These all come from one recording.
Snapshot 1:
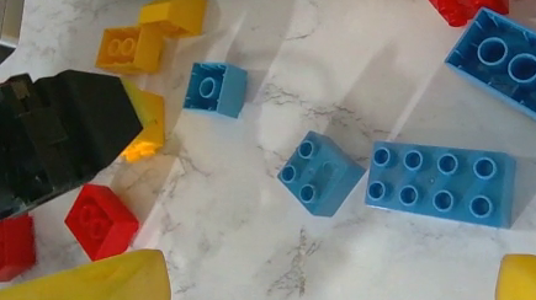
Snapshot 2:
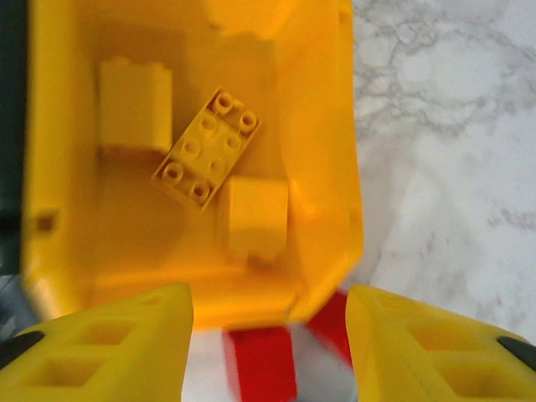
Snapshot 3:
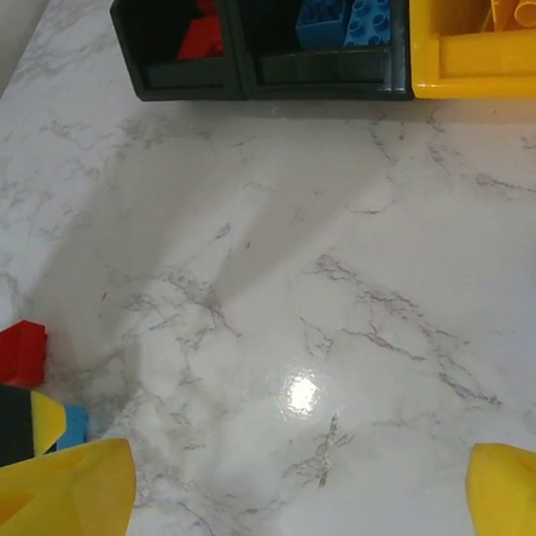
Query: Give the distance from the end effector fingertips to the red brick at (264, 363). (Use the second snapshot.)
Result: Approx. 9.3 cm
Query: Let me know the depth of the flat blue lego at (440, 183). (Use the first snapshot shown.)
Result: Approx. 21.5 cm
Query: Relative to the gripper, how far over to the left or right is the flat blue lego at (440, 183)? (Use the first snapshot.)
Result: 4.7 cm to the right
